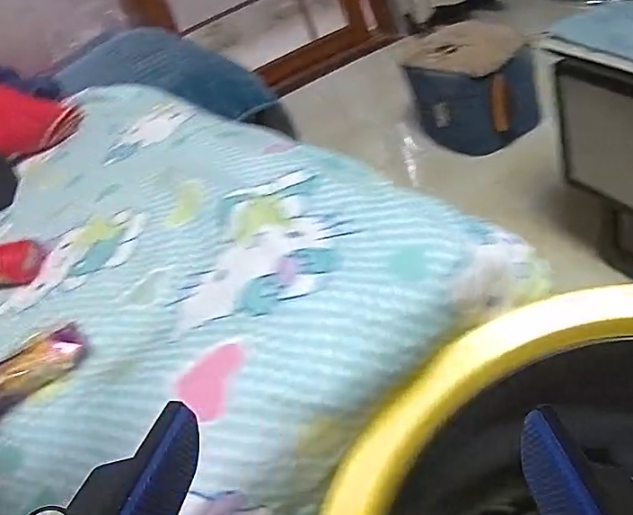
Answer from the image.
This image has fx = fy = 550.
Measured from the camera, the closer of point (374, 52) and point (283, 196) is point (283, 196).
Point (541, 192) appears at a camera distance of 1125 millimeters.
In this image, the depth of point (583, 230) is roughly 998 millimeters.
